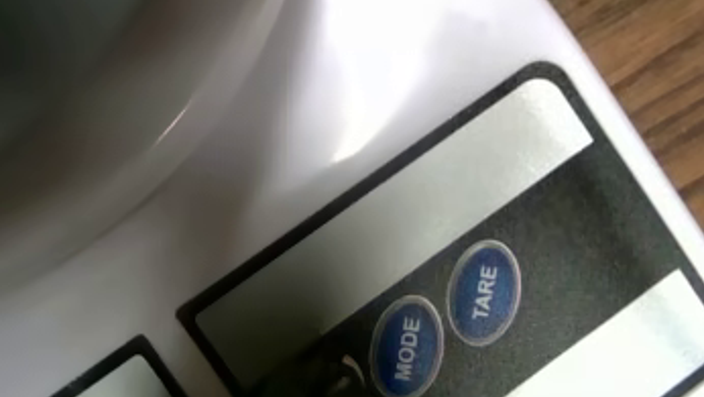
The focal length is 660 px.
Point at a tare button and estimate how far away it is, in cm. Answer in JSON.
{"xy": [487, 273], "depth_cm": 9.9}
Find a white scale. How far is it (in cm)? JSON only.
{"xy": [418, 192], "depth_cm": 9.8}
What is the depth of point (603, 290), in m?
0.10
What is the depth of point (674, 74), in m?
0.12
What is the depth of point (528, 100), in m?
0.10
